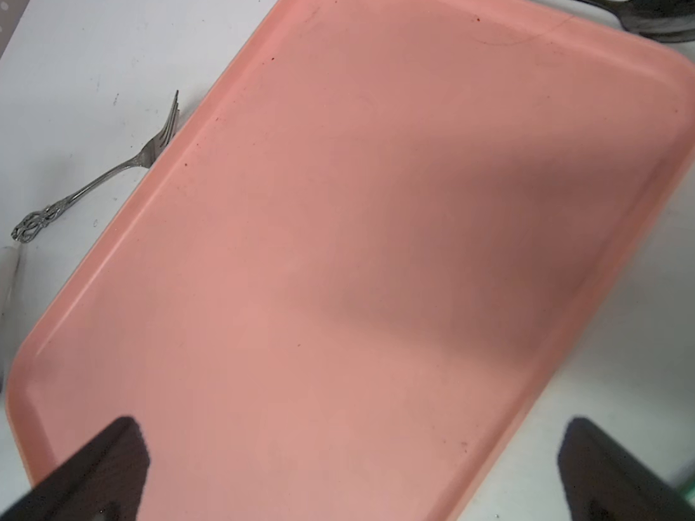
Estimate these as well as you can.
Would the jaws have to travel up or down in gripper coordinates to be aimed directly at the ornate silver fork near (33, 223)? Down.
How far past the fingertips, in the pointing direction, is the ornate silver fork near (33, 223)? Around 250 mm.
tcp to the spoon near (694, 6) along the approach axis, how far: Around 164 mm.
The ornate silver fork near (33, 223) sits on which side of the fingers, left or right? Left.
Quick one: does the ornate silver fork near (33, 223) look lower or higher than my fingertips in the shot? Higher.
